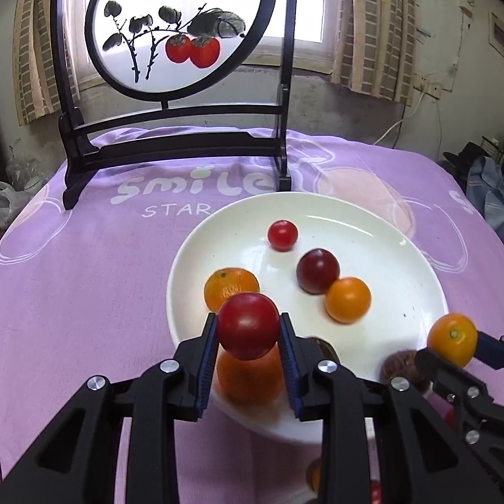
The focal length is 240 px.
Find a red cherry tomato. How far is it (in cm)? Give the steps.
Position in the image: (283, 235)
Opposite edges: (282, 220), (282, 252)
Apparent span = 252 - 220 = 32 px
True span ≈ 3.2 cm
Distance from the camera = focal length * true span / apparent span = 240 * 3.2 / 32 = 24.0 cm
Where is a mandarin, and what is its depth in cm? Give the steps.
Position in the image: (229, 286)
Opposite edges: (204, 298), (251, 273)
Apparent span = sqrt((251 - 204)^2 + (298 - 273)^2) = 53 px
True span ≈ 4.0 cm
Distance from the camera = focal length * true span / apparent span = 240 * 4.0 / 53 = 18.1 cm
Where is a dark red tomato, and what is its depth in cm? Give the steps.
Position in the image: (317, 270)
Opposite edges: (301, 288), (332, 253)
Apparent span = sqrt((332 - 301)^2 + (288 - 253)^2) = 47 px
True span ≈ 4.0 cm
Distance from the camera = focal length * true span / apparent span = 240 * 4.0 / 47 = 20.4 cm
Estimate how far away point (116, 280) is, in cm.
22.0
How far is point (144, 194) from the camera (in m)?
0.31
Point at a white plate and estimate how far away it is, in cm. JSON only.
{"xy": [370, 222], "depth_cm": 25.6}
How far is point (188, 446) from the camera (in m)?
0.13
